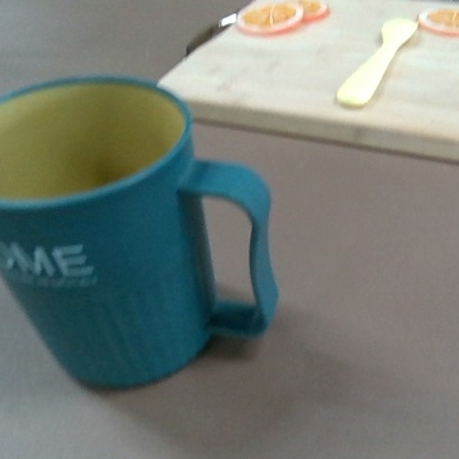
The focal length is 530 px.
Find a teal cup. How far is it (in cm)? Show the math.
Location: (75, 175)
Opposite edges: (37, 85), (206, 341)
Apparent span = sqrt((206 - 37)^2 + (341 - 85)^2) = 307 px
Actual span ≈ 11.9 cm
Distance from the camera = focal length * actual span / apparent span = 530 * 11.9 / 307 = 20.5 cm
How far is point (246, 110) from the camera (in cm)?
35.3
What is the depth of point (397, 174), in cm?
32.1
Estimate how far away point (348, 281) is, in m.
0.259
